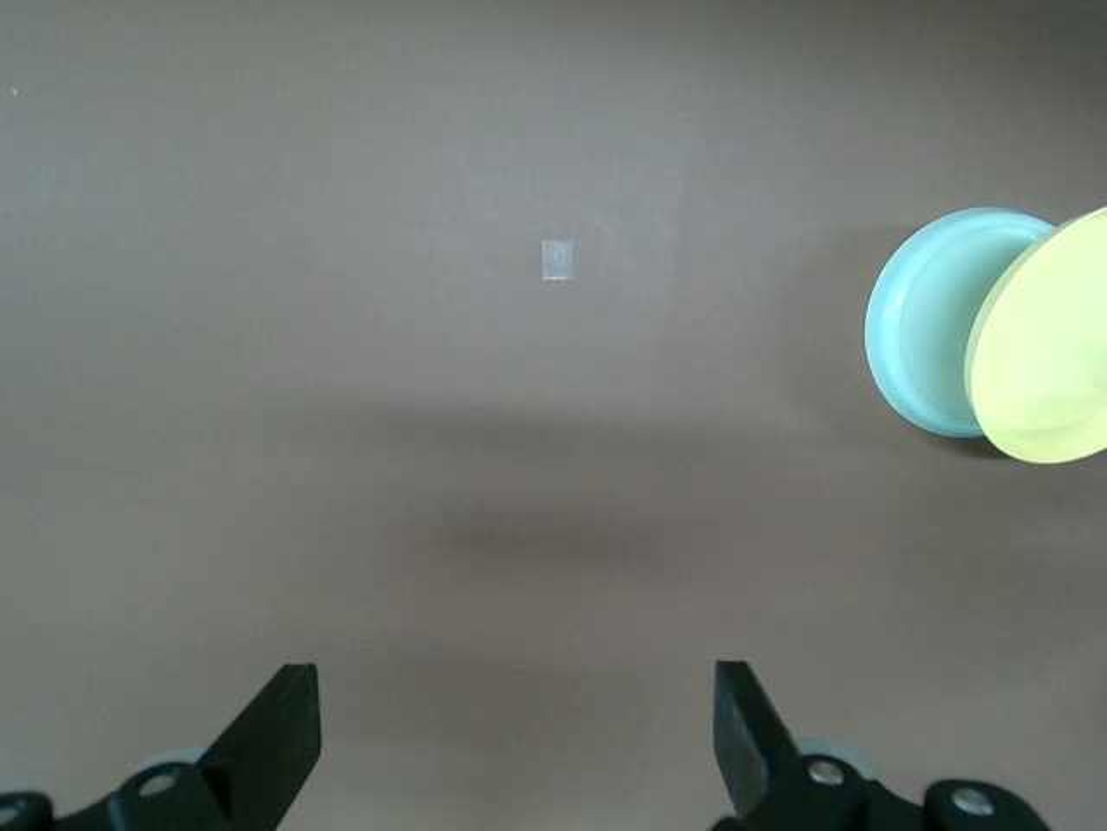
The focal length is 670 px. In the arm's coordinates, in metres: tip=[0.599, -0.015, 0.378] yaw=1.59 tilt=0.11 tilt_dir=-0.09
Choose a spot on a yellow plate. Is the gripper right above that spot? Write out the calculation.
Yellow plate: at (1035, 359)
Going straight down, the gripper lands at: (551, 405)
Error right in the picture ≈ 0.300 m
Error up in the picture ≈ 0.045 m
Picture right, in the arm's axes = (cos(yaw), sin(yaw)) = (cos(1.59), sin(1.59)) = (-0.019, 1.000)
Picture up, in the arm's axes = (-sin(yaw), cos(yaw)) = (-1.000, -0.019)
Move = error right * picture right + error up * picture up = 0.300 * (-0.019, 1.000) + 0.045 * (-1.000, -0.019) = (-0.051, 0.299) m
Goal = tip + move = (0.599, -0.015) + (-0.051, 0.299) = (0.548, 0.284) m
Distance to move = sqrt((-0.051)^2 + 0.299^2) = 0.303 m
Lined up (within 0.02 m)? 0.303 >= 0.02, so no
